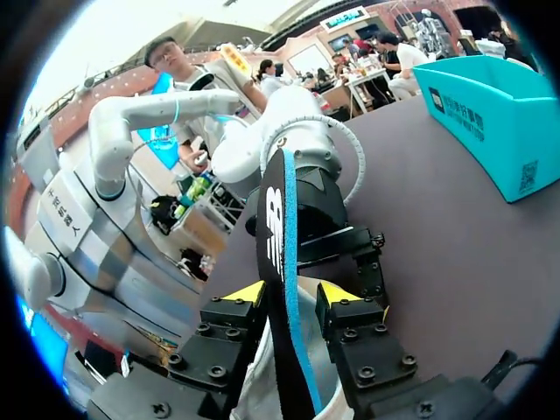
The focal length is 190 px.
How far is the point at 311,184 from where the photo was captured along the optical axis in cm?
16.3

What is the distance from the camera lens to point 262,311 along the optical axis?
9.5 centimetres

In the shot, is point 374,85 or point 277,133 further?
point 374,85

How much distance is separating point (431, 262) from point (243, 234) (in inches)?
17.38

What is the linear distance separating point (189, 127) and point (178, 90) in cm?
22.8

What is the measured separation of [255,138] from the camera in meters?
0.267

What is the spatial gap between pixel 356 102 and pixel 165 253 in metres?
3.142

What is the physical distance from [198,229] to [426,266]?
207.5 centimetres

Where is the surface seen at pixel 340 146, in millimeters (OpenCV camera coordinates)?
(143, -205, 510)

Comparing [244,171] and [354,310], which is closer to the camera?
[354,310]

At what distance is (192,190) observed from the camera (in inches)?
71.10

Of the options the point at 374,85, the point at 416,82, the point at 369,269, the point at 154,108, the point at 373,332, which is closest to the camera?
the point at 373,332

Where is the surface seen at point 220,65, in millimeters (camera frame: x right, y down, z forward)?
(-374, -781, 664)

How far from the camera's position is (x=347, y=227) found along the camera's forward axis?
162 mm

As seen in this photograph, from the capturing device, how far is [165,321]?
1.679ft

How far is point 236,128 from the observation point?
0.437m

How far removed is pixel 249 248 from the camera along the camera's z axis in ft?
1.395

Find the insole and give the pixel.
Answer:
(280,289)
